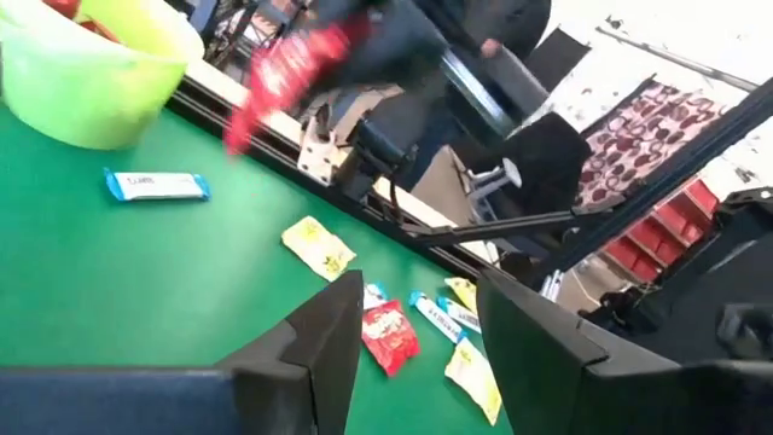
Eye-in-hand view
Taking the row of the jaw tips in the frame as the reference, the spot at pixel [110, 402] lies below it.
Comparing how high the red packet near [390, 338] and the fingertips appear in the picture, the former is lower.
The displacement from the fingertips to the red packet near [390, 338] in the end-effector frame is 0 in left, 8 in down and 10 in forward.
